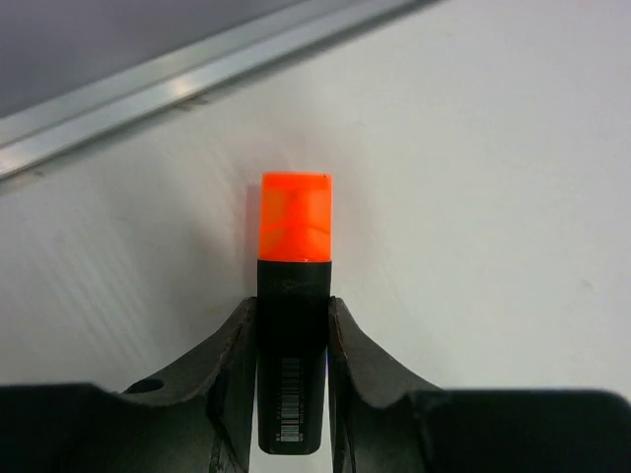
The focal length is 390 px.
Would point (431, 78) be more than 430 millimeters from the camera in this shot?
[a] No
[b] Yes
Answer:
a
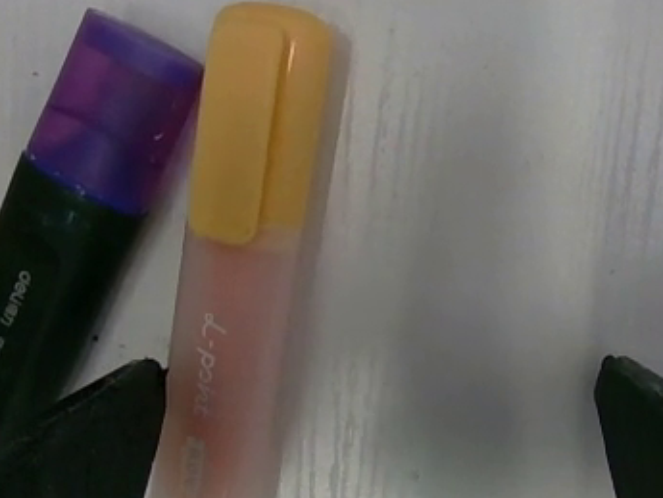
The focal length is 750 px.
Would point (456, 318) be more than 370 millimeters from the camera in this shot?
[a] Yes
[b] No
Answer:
b
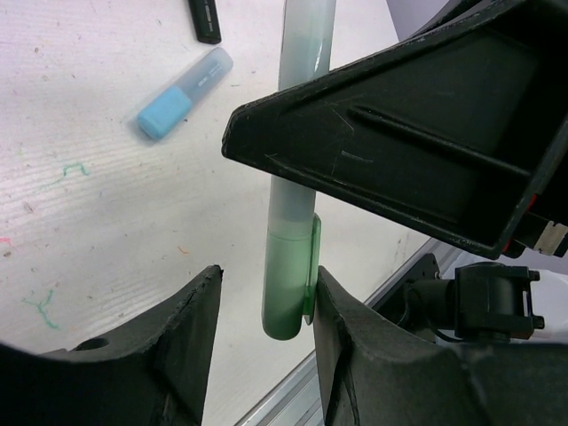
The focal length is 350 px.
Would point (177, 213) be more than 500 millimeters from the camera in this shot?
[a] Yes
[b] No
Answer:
b
